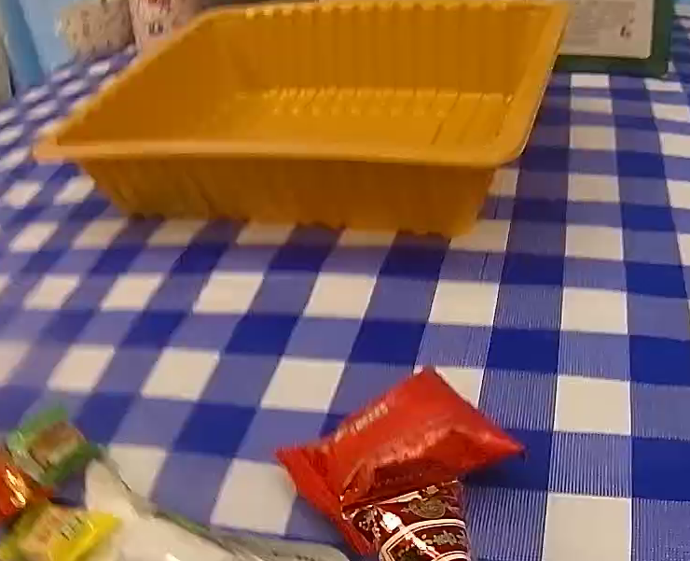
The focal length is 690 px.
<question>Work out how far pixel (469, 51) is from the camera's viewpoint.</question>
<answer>440 millimeters.</answer>
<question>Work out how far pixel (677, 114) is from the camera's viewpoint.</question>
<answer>420 millimeters.</answer>
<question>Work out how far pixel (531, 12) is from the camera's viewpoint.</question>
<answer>412 millimeters.</answer>
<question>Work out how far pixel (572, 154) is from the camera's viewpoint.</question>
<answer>388 millimeters.</answer>
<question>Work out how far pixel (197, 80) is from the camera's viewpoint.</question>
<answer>483 millimeters.</answer>
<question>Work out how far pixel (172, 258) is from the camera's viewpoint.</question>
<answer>362 millimeters.</answer>
